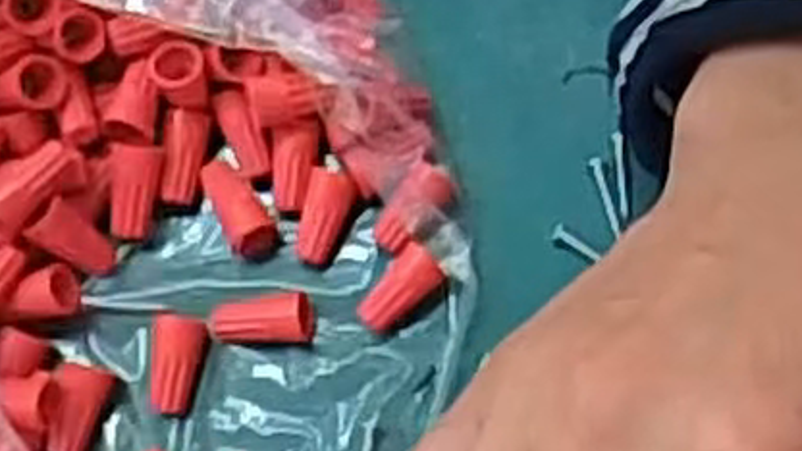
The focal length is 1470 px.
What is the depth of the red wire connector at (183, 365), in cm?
34.2
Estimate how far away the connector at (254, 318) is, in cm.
34.3
